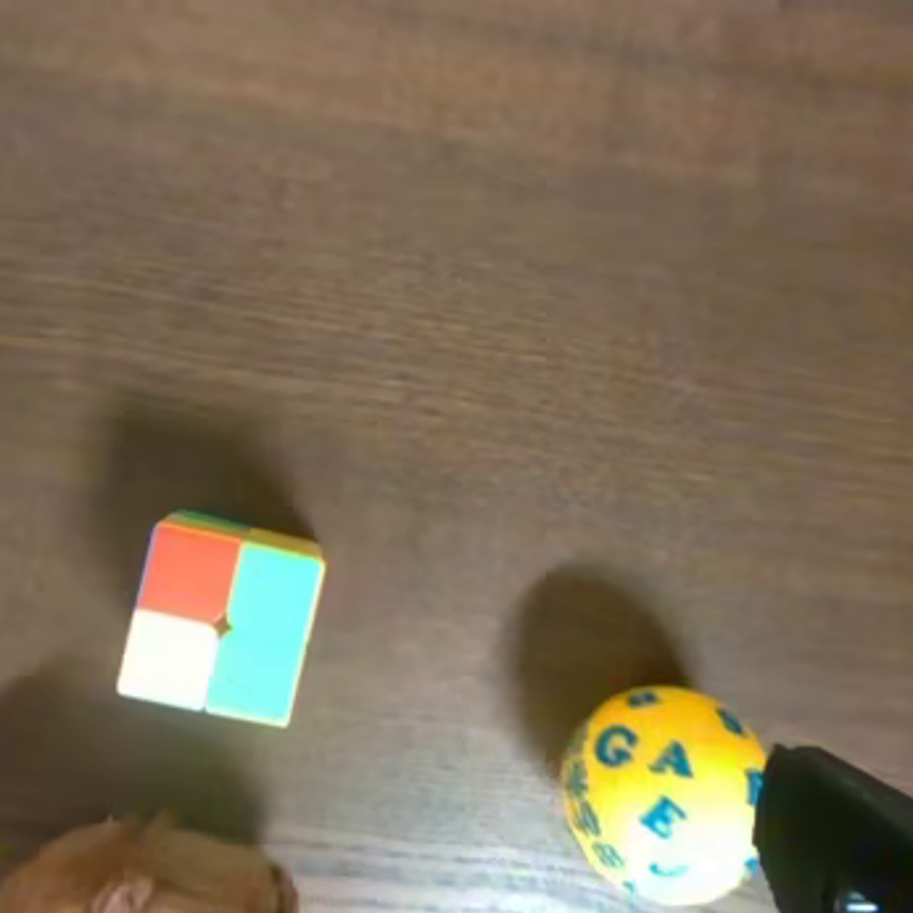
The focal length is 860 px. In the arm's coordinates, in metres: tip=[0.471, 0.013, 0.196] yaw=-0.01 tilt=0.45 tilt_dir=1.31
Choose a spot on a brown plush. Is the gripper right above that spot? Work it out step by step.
Brown plush: pixel (133, 885)
Spot straight below the gripper: (309, 595)
Gap right in the picture ≈ -0.048 m
Gap up in the picture ≈ -0.079 m
Picture right, in the arm's axes = (cos(yaw), sin(yaw)) = (cos(-0.01), sin(-0.01)) = (1.000, -0.010)
Picture up, in the arm's axes = (-sin(yaw), cos(yaw)) = (0.010, 1.000)
Move = gap right · picture right + gap up · picture up = -0.048 · (1.000, -0.010) + (-0.079) · (0.010, 1.000) = (-0.049, -0.079) m
New position = tip + move = (0.471, 0.013) + (-0.049, -0.079) = (0.422, -0.066) m
Length of the move = √((-0.049)² + (-0.079)²) = 0.093 m
Lined up (within 0.02 m)? 0.093 ≥ 0.02, so no
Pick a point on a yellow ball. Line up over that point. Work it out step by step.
Yellow ball: pixel (661, 777)
Spot straight below the gripper: (309, 595)
Gap right in the picture ≈ 0.103 m
Gap up in the picture ≈ -0.054 m
Picture right, in the arm's axes = (cos(yaw), sin(yaw)) = (cos(-0.01), sin(-0.01)) = (1.000, -0.010)
Picture up, in the arm's axes = (-sin(yaw), cos(yaw)) = (0.010, 1.000)
Move = gap right · picture right + gap up · picture up = 0.103 · (1.000, -0.010) + (-0.054) · (0.010, 1.000) = (0.102, -0.055) m
New position = tip + move = (0.471, 0.013) + (0.102, -0.055) = (0.573, -0.042) m
Length of the move = √(0.102² + (-0.055)²) = 0.116 m
Lined up already (within 0.02 m)? 0.116 ≥ 0.02, so no
